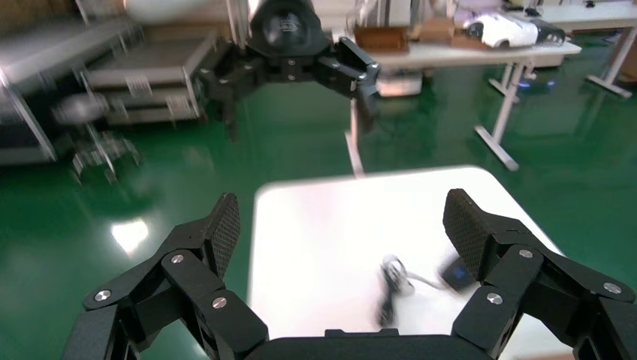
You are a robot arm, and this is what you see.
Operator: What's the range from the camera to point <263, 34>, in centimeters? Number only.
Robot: 30.0
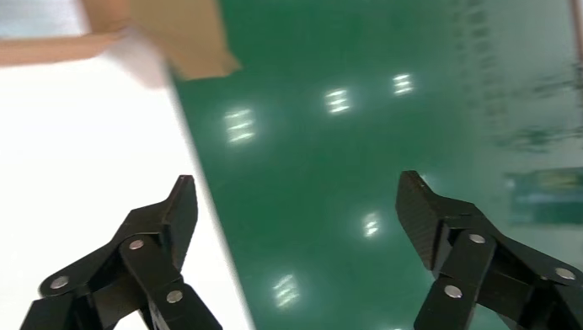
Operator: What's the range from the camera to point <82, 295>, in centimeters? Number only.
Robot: 8.8
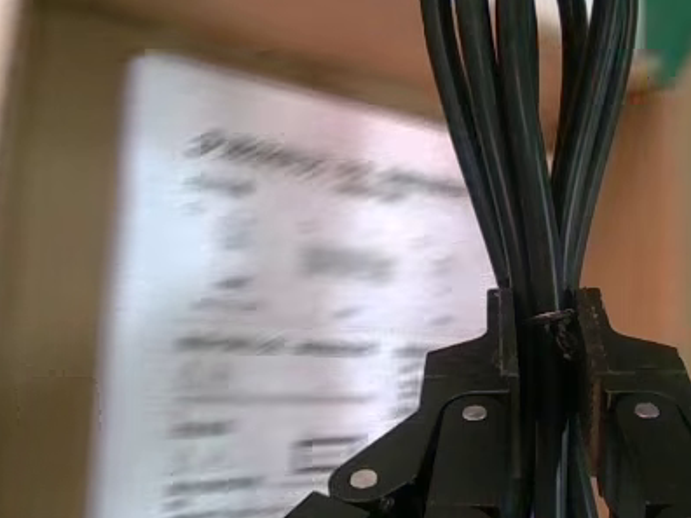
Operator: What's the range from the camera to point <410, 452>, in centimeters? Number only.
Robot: 10.4
